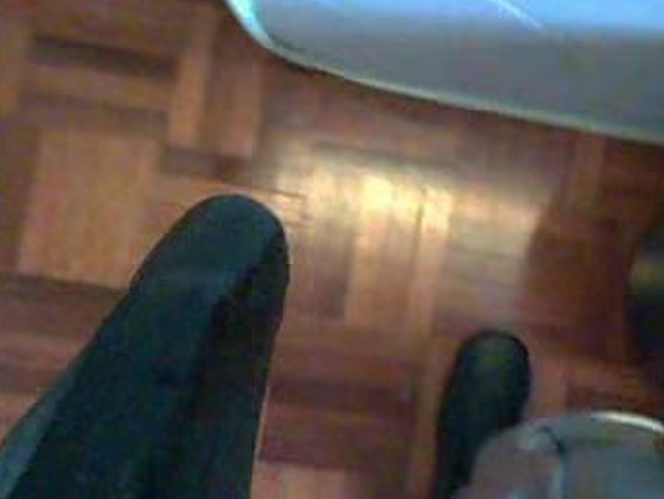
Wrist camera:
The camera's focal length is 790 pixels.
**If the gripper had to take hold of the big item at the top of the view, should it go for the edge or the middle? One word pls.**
Edge

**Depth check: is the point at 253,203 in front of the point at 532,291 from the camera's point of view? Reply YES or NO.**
YES.

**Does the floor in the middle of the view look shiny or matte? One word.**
Shiny

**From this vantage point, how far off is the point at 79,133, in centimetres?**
That's 66.1 centimeters.

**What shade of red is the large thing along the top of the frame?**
Not red, it's pale bluish-white

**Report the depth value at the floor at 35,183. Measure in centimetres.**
The camera is 66.0 centimeters from the floor at 35,183.

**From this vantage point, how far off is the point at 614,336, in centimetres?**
About 63.4 centimeters.

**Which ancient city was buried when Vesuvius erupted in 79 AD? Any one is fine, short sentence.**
Pompeii was buried by the eruption of Vesuvius in 79 AD.

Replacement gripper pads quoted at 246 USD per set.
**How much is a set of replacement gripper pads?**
246 USD per set

